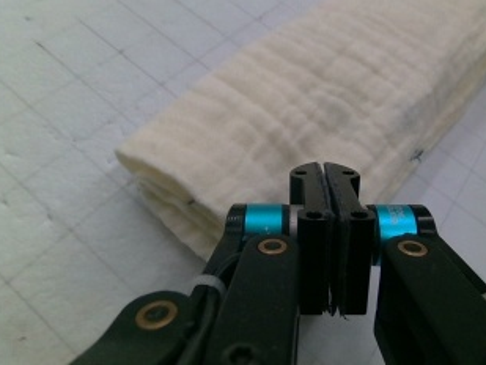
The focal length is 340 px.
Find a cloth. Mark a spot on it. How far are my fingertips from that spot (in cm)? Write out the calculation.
Where the fingertips would meet: pixel (317, 199), depth ≈ 11.4 cm
Cloth: pixel (332, 88), depth ≈ 11.9 cm
Ahead = object depth − fingertip depth = 11.9 − 11.4 = 0.5 cm
Right of the fingertips ≈ 0.6 cm
Down from the fingertips ≈ -3.8 cm
Straight-line distance = √(ahead² + right² + down²) = √(0.5² + 0.6² + (-3.8)²) = 3.9 cm
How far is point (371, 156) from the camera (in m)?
0.115
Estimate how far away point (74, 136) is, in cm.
12.0
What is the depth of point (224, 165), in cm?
9.4
